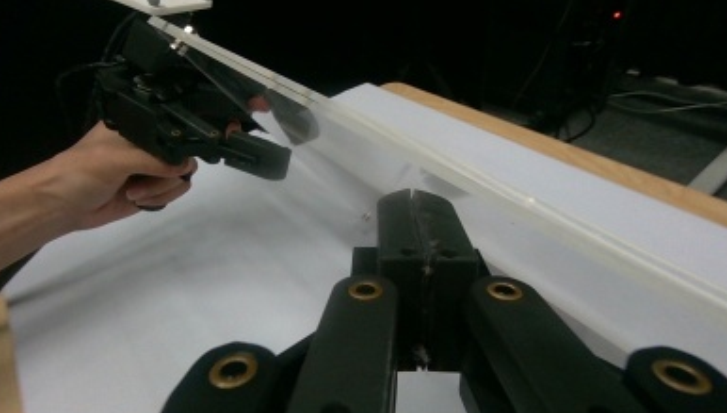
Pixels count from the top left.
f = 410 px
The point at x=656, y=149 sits 150.9 cm from the camera.
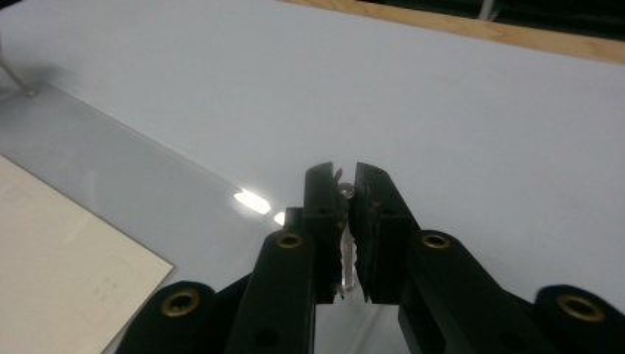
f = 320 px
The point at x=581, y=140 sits 17.8 cm from the camera.
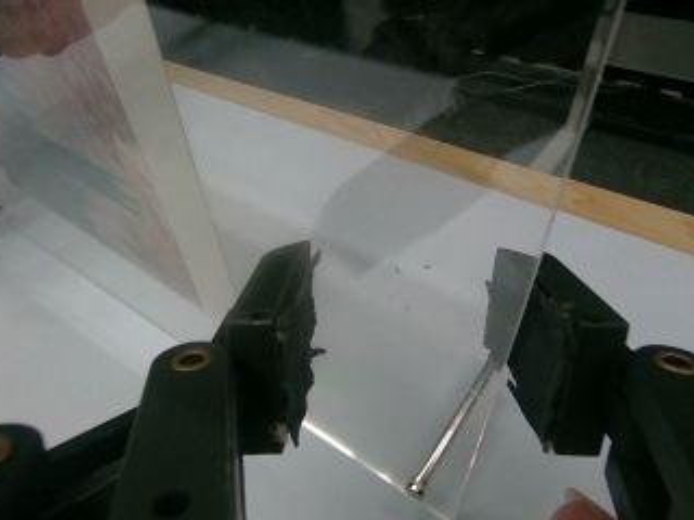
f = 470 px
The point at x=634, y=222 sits 32.1 cm from the camera.
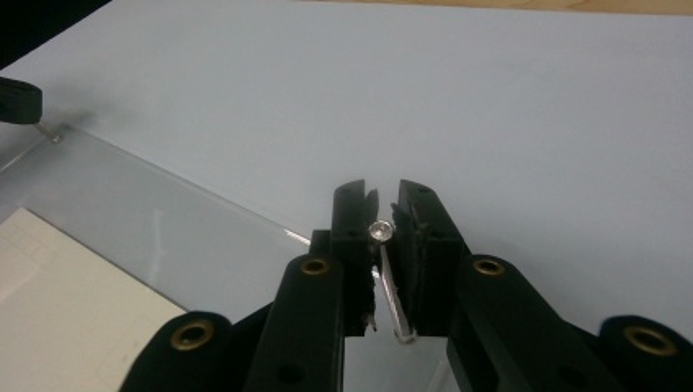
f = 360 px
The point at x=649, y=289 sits 11.8 cm from the camera.
